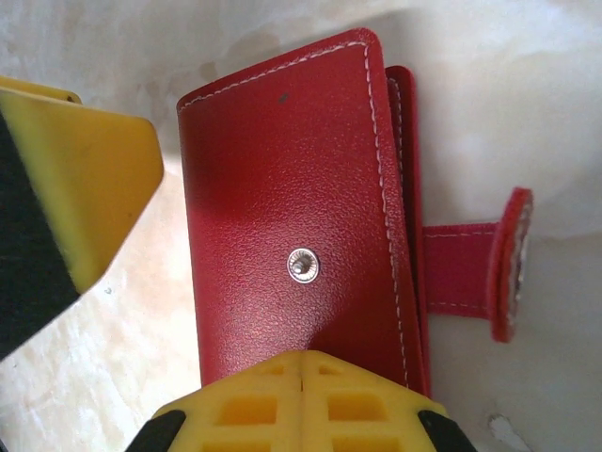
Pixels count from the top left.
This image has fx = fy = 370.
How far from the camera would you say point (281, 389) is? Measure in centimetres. Looks like 7.1 cm.
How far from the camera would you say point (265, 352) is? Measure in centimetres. Looks like 9.8 cm.
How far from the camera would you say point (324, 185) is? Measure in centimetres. Looks like 8.7 cm.
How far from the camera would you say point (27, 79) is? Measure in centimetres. Looks like 23.9 cm.
